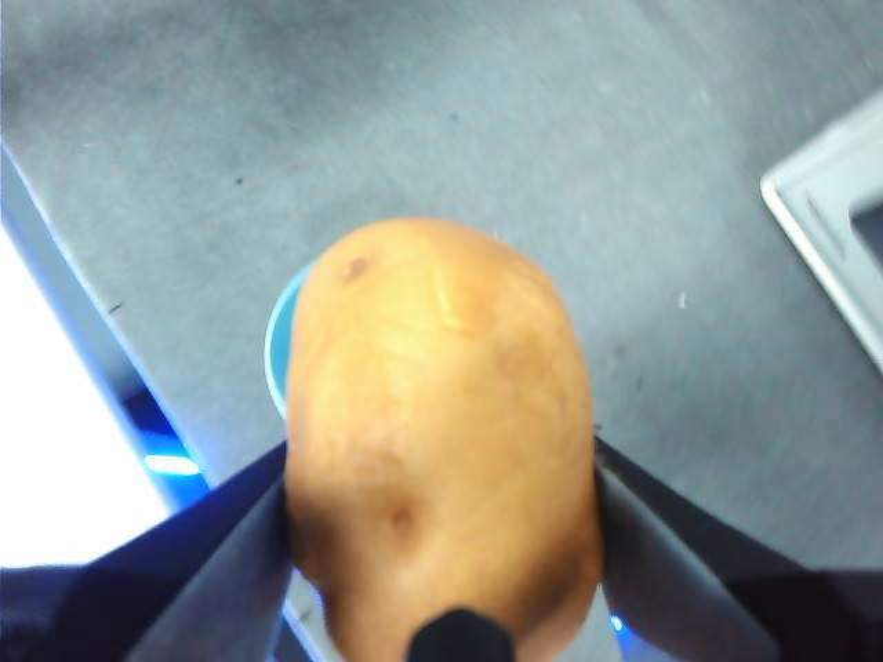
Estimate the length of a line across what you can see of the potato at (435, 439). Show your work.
Actual span: about 5.3 cm
Edges: (289, 439), (593, 439)
Span in pixels = 593 - 289 = 304 px
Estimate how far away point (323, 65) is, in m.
0.412
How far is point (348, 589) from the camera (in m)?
0.095
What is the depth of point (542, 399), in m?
0.099
